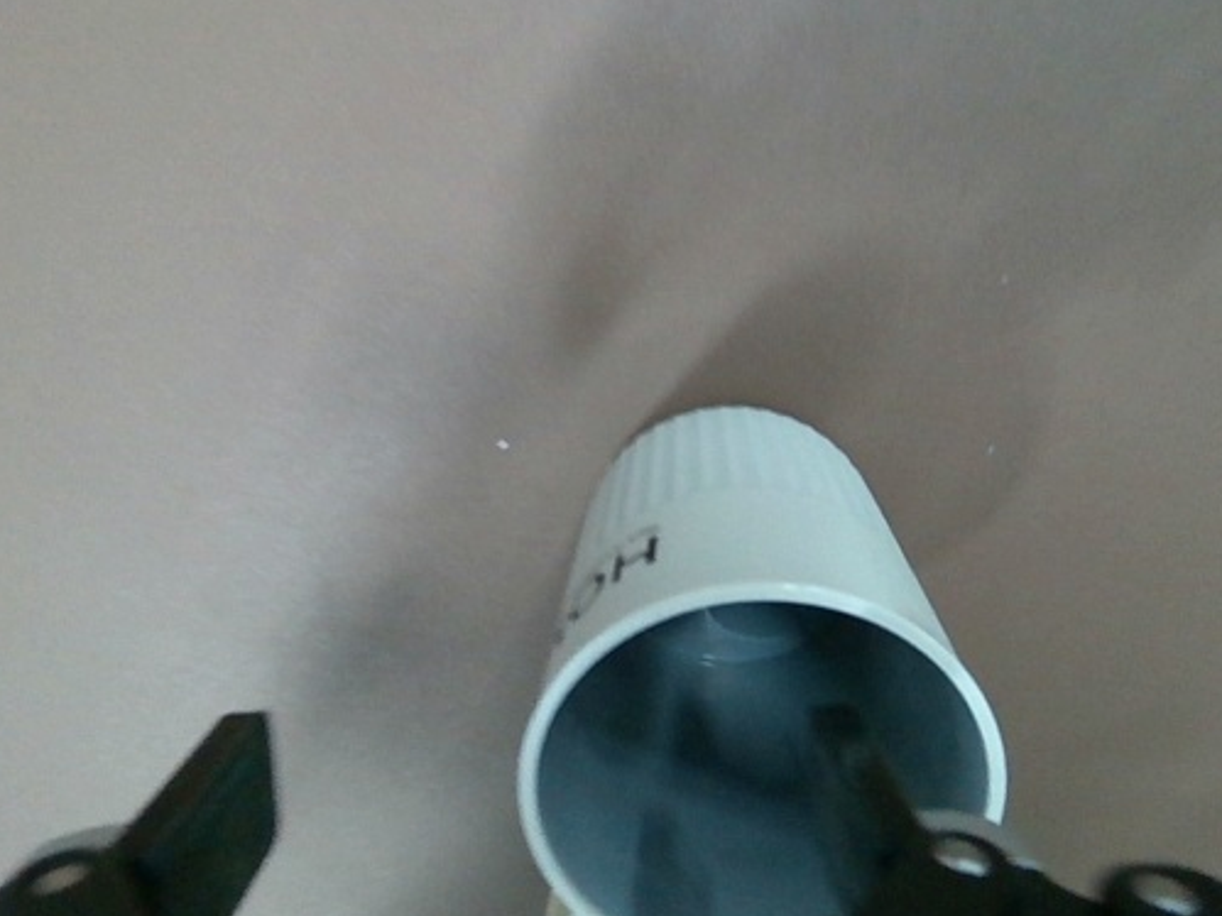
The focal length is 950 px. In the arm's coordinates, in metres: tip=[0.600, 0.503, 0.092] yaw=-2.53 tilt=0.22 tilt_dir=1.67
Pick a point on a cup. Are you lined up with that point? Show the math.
Cup: pixel (740, 623)
Spot straight below the gripper: (548, 725)
Error right in the picture ≈ 0.035 m
Error up in the picture ≈ -0.021 m, after correcting for the viewing angle (in raw pixels, the point is above the landing spot)
Picture right, in the arm's axes = (cos(yaw), sin(yaw)) = (cos(-2.53), sin(-2.53)) = (-0.819, -0.574)
Picture up, in the arm's axes = (-sin(yaw), cos(yaw)) = (0.574, -0.819)
Move = error right × picture right + error up × picture up = 0.035 × (-0.819, -0.574) + (-0.021) × (0.574, -0.819) = (-0.041, -0.003) m
New position = tip + move = (0.600, 0.503) + (-0.041, -0.003) = (0.559, 0.500) m
Length of the move = √((-0.041)² + (-0.003)²) = 0.041 m
Lined up (within 0.02 m)? 0.041 ≥ 0.02, so no
